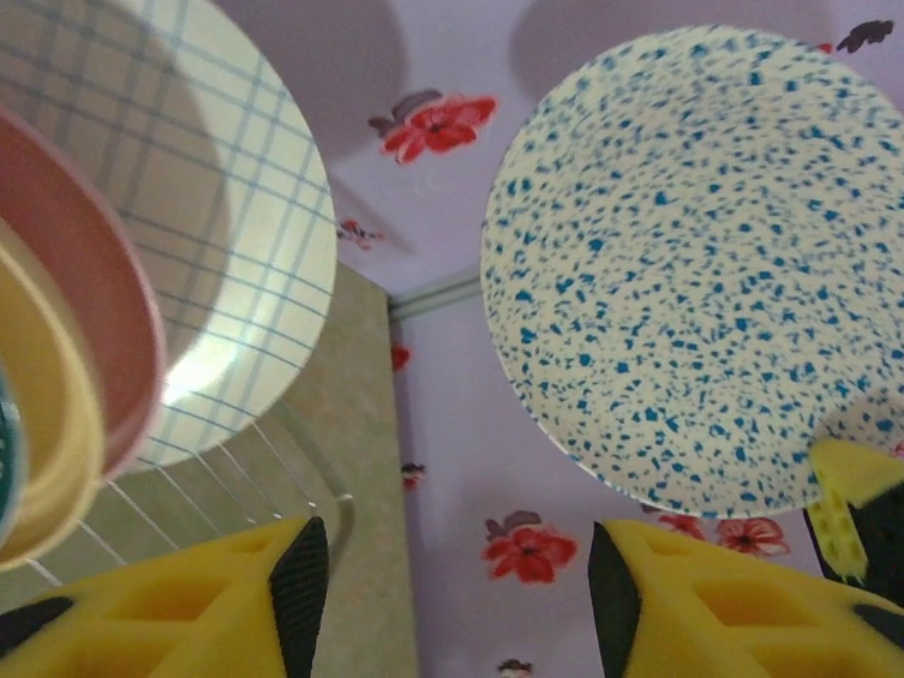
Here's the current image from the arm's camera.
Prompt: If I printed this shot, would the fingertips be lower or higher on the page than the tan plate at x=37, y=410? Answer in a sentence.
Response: In the shot, the fingertips appear lower than the tan plate at x=37, y=410.

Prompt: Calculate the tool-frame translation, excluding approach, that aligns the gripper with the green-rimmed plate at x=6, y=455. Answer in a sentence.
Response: Move the gripper 156 mm to the left and 55 mm down.

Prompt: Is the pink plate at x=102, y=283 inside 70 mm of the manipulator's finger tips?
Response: nope

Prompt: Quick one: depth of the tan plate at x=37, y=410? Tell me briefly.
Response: Estimated at 187 mm.

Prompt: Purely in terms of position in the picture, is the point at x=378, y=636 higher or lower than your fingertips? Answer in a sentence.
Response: In the picture, the point at x=378, y=636 appears lower than the fingertips.

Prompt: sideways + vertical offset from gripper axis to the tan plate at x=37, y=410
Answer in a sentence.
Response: The gripper should go 144 mm to the left and 40 mm down.

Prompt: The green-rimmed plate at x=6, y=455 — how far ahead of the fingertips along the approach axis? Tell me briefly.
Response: 74 mm or so.

